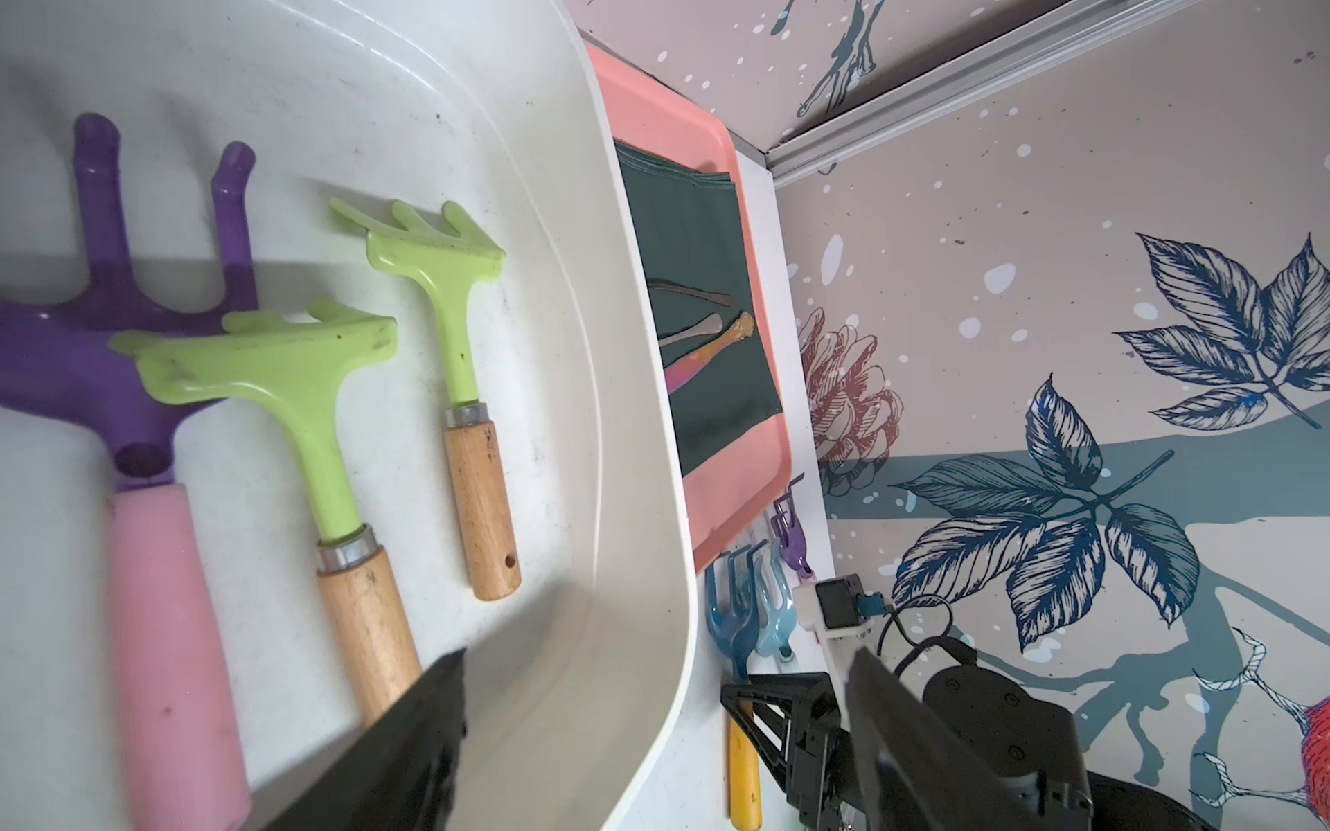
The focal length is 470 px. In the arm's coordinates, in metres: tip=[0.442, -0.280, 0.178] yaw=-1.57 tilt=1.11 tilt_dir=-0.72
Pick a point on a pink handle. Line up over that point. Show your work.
Pink handle: at (187, 783)
Where the gripper would land: (376, 614)
Offset right in the image ≈ -0.042 m
Offset up in the image ≈ -0.039 m
Image right, in the arm's axes = (cos(yaw), sin(yaw)) = (cos(-1.57), sin(-1.57)) = (0.001, -1.000)
Image up, in the arm's axes = (-sin(yaw), cos(yaw)) = (1.000, 0.001)
Move = offset right * image right + offset up * image up = -0.042 * (0.001, -1.000) + (-0.039) * (1.000, 0.001) = (-0.039, 0.042) m
New position = tip + move = (0.442, -0.280) + (-0.039, 0.042) = (0.403, -0.238) m
Length of the move = sqrt((-0.039)^2 + 0.042^2) = 0.057 m
Lined up before moving (within 0.02 m)? 0.057 >= 0.02, so no
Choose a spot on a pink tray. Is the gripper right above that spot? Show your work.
Pink tray: at (658, 122)
Where the gripper would land: (376, 614)
Offset right in the image ≈ 0.192 m
Offset up in the image ≈ 0.365 m
Image right, in the arm's axes = (cos(yaw), sin(yaw)) = (cos(-1.57), sin(-1.57)) = (0.001, -1.000)
Image up, in the arm's axes = (-sin(yaw), cos(yaw)) = (1.000, 0.001)
Move = offset right * image right + offset up * image up = 0.192 * (0.001, -1.000) + 0.365 * (1.000, 0.001) = (0.365, -0.192) m
New position = tip + move = (0.442, -0.280) + (0.365, -0.192) = (0.807, -0.472) m
Length of the move = sqrt(0.365^2 + (-0.192)^2) = 0.412 m
Lined up (within 0.02 m)? 0.412 >= 0.02, so no
